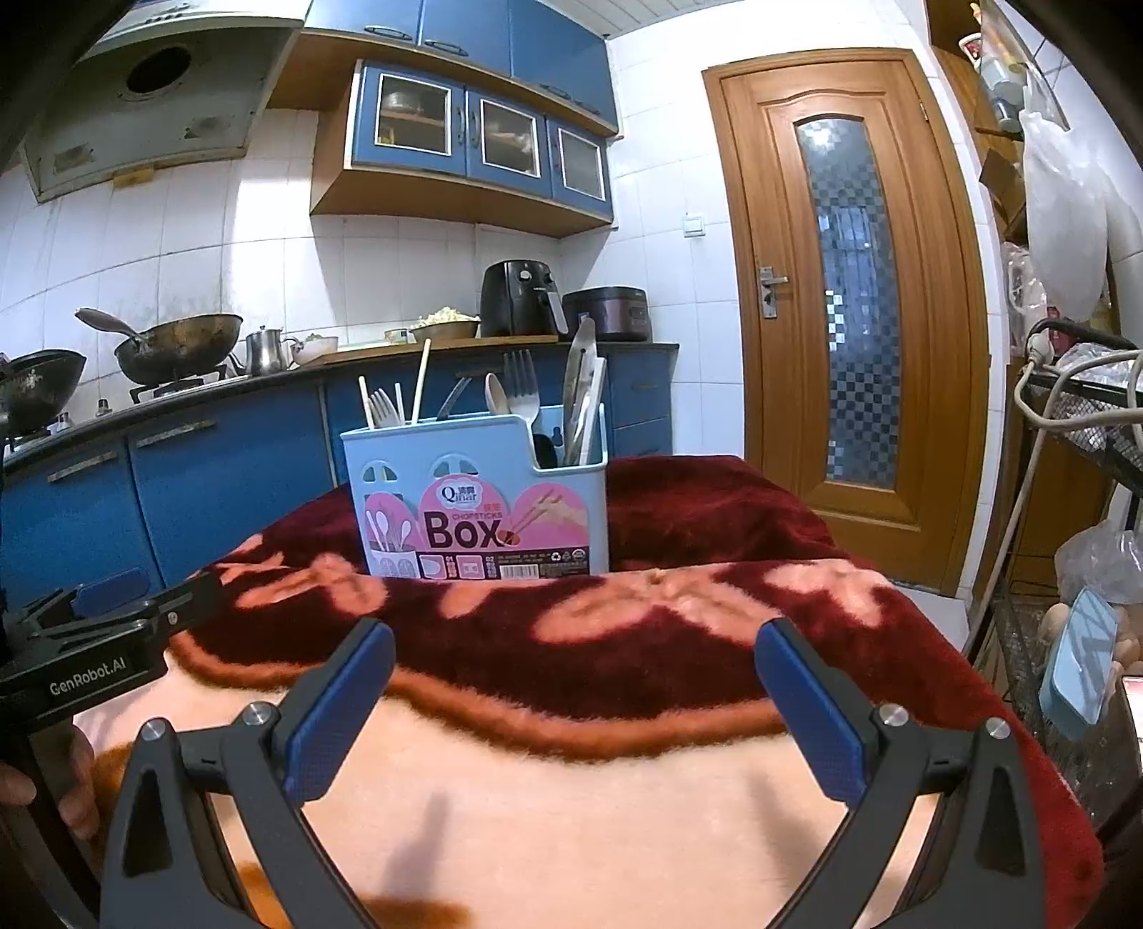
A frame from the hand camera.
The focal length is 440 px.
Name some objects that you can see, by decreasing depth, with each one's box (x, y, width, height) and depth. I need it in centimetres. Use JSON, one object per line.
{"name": "black rice cooker", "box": [563, 287, 89, 54], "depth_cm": 139.6}
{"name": "black air fryer", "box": [480, 259, 90, 80], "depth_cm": 121.0}
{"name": "metal kettle", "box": [231, 326, 71, 51], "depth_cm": 86.8}
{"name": "metal fork", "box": [369, 388, 35, 40], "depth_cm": 33.2}
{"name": "metal fork", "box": [504, 349, 36, 80], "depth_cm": 31.8}
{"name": "metal knife", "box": [562, 316, 34, 138], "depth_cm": 31.6}
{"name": "metal spoon", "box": [484, 372, 27, 43], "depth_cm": 30.6}
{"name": "light blue utensil box", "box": [341, 404, 268, 176], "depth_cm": 27.9}
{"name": "red floral blanket", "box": [173, 457, 929, 472], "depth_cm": 19.5}

